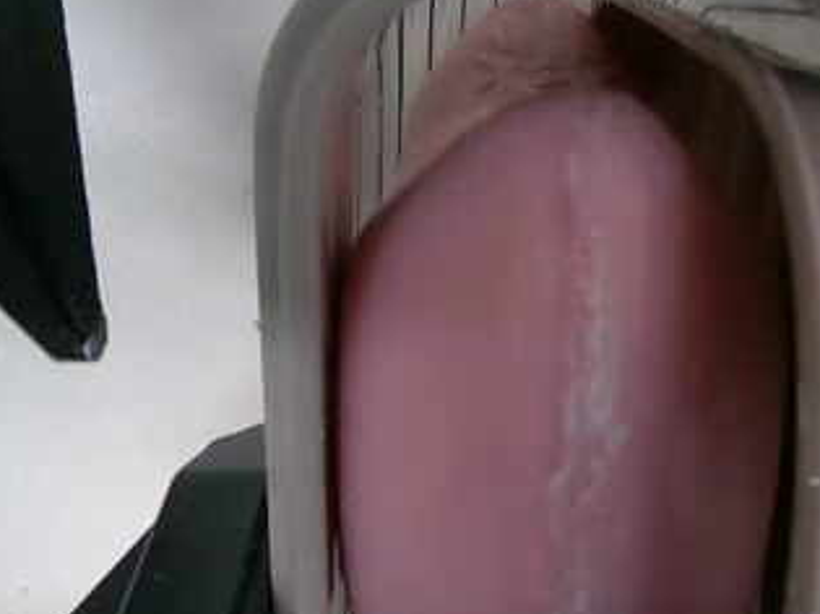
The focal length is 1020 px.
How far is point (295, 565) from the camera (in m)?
0.062
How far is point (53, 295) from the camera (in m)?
0.076
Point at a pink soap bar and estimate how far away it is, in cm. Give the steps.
Position in the image: (563, 375)
Endpoints: (339, 418), (782, 418)
Size in the image = 782 − 339 = 443 px
Physical size ≈ 2.5 cm
Distance from the camera = focal length × physical size ÷ size in the image = 1020 × 2.5 ÷ 443 = 5.8 cm
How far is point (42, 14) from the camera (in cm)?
8.0
